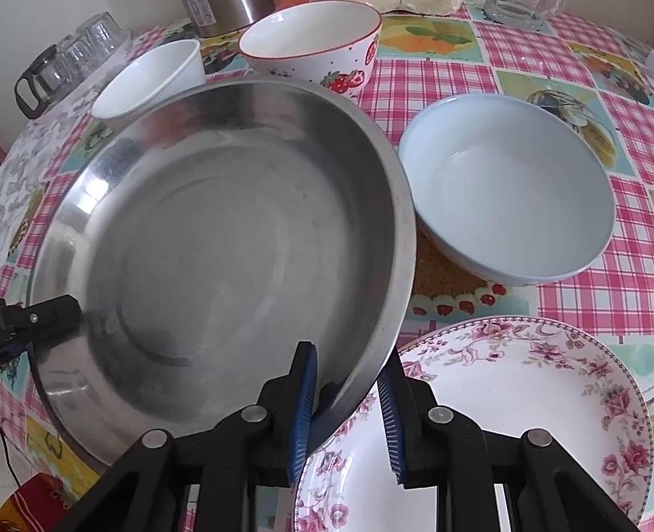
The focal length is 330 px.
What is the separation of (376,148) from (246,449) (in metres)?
0.13

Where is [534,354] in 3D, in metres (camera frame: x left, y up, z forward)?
(-0.100, -0.043, 0.133)

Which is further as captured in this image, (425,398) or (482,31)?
(482,31)

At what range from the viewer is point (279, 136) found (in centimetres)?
18.9

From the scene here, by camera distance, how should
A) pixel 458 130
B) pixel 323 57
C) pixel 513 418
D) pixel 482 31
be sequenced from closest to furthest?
pixel 513 418
pixel 458 130
pixel 323 57
pixel 482 31

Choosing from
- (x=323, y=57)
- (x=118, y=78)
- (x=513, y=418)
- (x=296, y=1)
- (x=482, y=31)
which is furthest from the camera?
(x=296, y=1)

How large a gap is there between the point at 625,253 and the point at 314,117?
0.22 meters

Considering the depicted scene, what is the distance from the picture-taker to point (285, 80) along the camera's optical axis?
0.17m

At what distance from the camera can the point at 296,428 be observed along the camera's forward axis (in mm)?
77

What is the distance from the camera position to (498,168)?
0.543 ft

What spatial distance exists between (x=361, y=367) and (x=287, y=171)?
0.12 m

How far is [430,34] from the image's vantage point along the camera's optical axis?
27.4 centimetres

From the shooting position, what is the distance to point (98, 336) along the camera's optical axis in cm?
16.5

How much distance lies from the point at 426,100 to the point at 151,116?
0.21m

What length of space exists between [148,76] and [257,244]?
26.2 cm

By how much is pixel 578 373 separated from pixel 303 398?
137 mm

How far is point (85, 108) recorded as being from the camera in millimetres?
370

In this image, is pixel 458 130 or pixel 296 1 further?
pixel 296 1

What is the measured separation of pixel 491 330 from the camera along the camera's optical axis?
0.13 metres

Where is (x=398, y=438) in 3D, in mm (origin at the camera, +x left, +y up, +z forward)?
(-18, -44, 74)

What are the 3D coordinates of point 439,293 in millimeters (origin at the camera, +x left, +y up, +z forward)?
(-60, -15, 170)

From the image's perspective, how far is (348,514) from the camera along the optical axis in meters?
0.12

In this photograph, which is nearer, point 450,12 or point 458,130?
point 458,130
